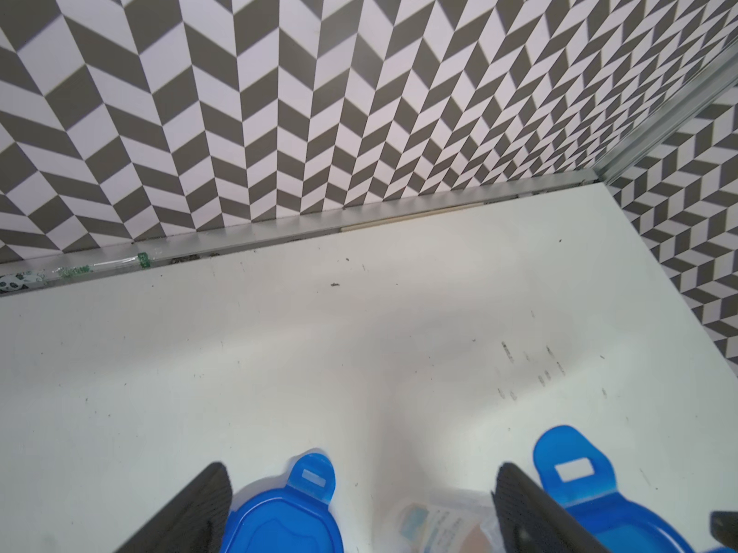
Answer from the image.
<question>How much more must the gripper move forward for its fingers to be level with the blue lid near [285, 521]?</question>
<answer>Approx. 61 millimeters.</answer>
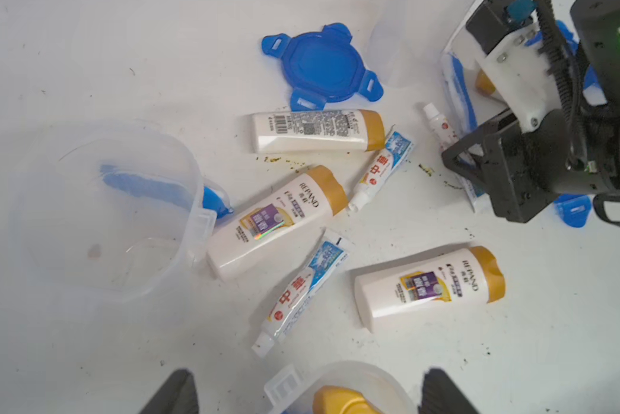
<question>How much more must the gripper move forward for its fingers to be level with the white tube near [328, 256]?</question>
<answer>Approx. 183 millimeters.</answer>
